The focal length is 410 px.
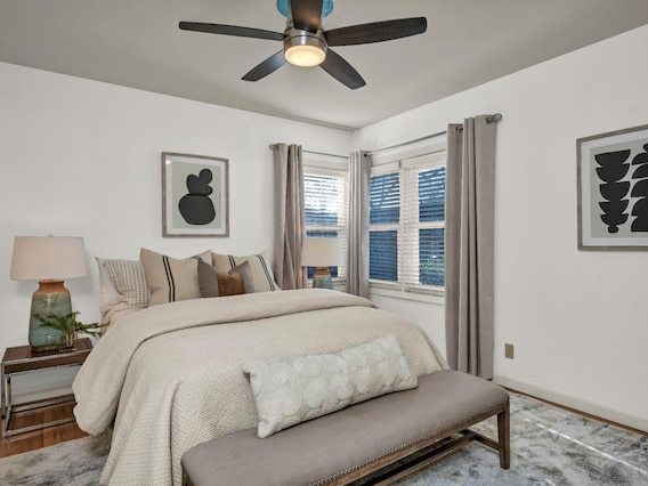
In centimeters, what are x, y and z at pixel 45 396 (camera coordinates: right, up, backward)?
(-206, -113, -303)

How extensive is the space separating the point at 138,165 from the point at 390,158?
242cm

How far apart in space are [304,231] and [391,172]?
44.1 inches

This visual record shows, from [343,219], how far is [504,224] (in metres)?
1.94

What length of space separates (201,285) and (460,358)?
2137mm

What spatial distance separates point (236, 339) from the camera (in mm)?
1900

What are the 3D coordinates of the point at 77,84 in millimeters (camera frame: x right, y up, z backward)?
(-1899, 1215, -3159)

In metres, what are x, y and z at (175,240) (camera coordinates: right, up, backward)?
(-1.30, 0.02, -3.59)

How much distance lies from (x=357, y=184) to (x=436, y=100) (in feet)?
3.88

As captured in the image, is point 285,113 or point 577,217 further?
point 285,113

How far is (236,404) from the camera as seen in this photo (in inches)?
65.9

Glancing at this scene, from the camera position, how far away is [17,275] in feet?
8.36

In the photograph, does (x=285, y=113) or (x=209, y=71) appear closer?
(x=209, y=71)

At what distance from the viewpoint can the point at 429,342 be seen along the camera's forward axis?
247 cm

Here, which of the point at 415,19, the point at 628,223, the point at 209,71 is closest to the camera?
the point at 415,19

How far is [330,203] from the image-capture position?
468cm

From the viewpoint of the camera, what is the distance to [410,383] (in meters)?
1.97

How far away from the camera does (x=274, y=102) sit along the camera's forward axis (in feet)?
12.2

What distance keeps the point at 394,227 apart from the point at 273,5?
2.61 meters

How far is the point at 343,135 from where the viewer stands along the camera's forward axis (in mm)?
4764

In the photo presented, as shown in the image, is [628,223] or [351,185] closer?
[628,223]

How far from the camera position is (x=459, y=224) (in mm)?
3463

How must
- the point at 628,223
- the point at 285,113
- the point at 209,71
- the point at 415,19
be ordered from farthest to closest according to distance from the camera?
the point at 285,113 → the point at 209,71 → the point at 628,223 → the point at 415,19
